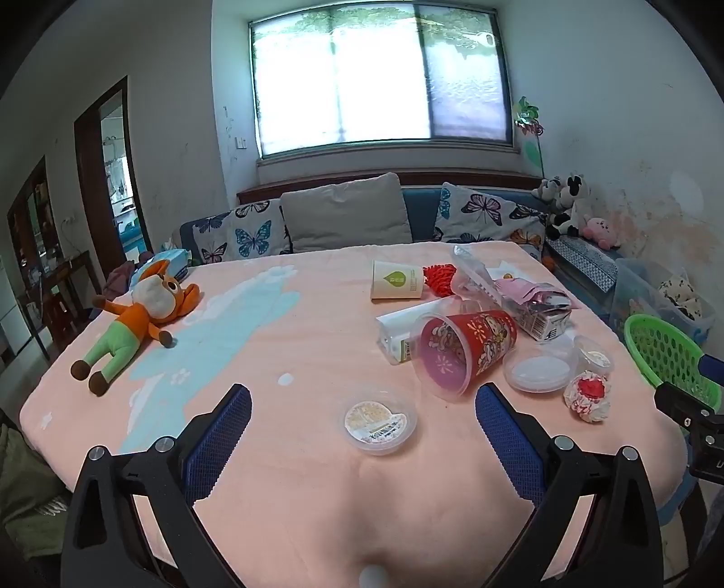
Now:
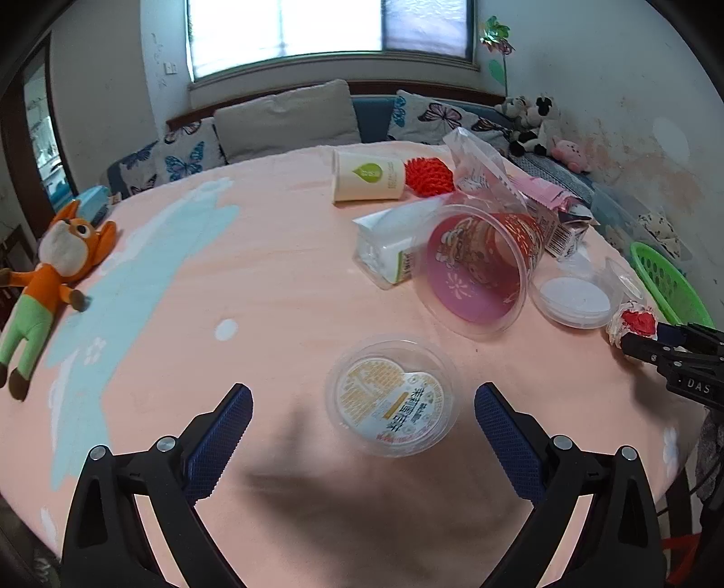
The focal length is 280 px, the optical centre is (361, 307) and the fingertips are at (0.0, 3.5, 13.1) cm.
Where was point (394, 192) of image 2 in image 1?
[416, 293]
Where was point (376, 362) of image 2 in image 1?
[373, 404]
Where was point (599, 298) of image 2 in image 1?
[561, 370]
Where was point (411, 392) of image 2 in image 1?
[390, 423]
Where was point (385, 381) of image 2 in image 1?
[377, 416]
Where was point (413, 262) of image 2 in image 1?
[412, 348]
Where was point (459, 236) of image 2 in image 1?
[448, 329]
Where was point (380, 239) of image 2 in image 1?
[391, 331]
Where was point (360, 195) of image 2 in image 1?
[390, 295]
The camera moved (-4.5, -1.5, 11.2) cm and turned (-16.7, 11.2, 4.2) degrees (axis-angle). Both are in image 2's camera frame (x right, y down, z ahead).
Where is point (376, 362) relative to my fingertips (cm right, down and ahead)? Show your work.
In image 1: (373, 404)
Lens distortion: small
With the camera's turn undone = (373, 404) rotated by (16.7, -11.2, -4.2) degrees = (322, 320)
Shift in x = 322 - 376 = -54 px
Pixels from centre = 322 - 361 = -39 px
Depth = (focal length * move right - pixels from centre * move ahead) / shift = (280 * (-4.5) - (-39) * 11.2) / (-54) = (-1260 - (-436.8)) / (-54) = -823.2 / (-54) = 15.2 cm
Right of the camera = (x - centre x) * depth / focal length = (376 - 361) * 15.2 / 280 = 0.8 cm
Down from the camera = (y - centre y) * depth / focal length = (362 - 307) * 15.2 / 280 = 3.0 cm
From the fingertips = (right, down, depth) - fingertips = (0.8, 3.0, 15.2) - (0.0, 3.5, 13.1) = (0.8, -0.5, 2.1) cm
Would closing now pinch that exact spot? no
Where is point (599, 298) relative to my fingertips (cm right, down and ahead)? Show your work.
In image 1: (561, 370)
Lens distortion: too large to triangulate
Estimated depth ≈ 20.0 cm
Right of the camera ≈ 23.5 cm
Down from the camera ≈ -0.9 cm
From the fingertips = (right, down, depth) - fingertips = (23.5, -0.9, 20.0) - (0.0, 3.5, 13.1) = (23.5, -4.4, 6.9) cm
Would closing now pinch that exact spot? no
